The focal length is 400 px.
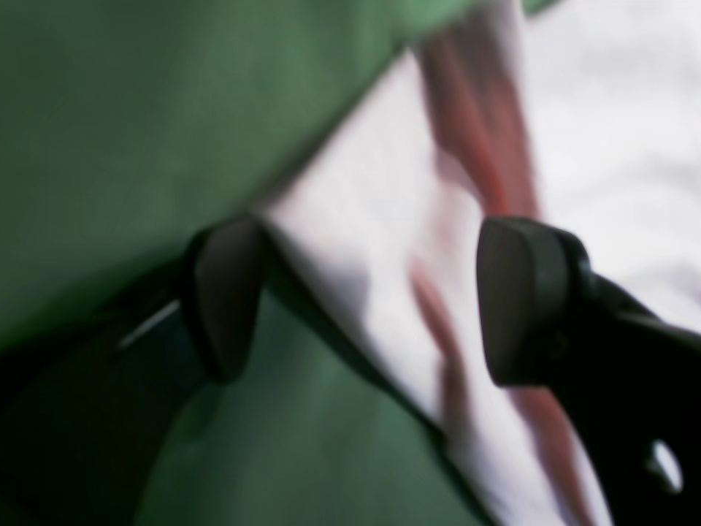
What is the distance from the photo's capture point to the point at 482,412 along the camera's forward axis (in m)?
0.203

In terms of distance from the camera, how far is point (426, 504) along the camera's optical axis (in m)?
0.200

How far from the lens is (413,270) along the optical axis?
0.582 ft

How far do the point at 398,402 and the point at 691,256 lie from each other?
0.962ft

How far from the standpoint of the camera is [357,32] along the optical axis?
0.496 feet

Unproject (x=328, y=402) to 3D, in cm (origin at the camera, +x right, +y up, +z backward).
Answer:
(-0.9, -5.8, -16.6)

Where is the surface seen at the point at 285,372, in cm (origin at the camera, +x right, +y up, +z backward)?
(-2.5, -4.3, -15.6)

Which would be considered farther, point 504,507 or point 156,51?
point 504,507

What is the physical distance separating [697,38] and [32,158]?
15.72 inches

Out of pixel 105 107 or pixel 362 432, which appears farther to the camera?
pixel 362 432

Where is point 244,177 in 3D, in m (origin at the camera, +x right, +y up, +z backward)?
(-0.036, 0.029, -0.140)

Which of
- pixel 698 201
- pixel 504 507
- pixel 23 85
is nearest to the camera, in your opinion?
pixel 23 85

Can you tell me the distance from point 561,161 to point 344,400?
0.570 ft

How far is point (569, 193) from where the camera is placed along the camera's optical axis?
22.3 cm

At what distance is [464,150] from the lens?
0.599ft

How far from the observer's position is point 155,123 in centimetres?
12.5

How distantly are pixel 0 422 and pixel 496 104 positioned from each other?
0.203m

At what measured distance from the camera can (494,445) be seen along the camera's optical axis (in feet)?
0.688

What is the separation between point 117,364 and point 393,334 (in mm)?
122

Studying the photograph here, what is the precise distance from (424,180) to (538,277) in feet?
0.351

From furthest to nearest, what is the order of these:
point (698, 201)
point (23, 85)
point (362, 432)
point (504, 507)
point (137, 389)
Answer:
point (698, 201) → point (504, 507) → point (362, 432) → point (23, 85) → point (137, 389)

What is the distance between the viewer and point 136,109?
12.3cm

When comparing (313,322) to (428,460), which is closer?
(313,322)
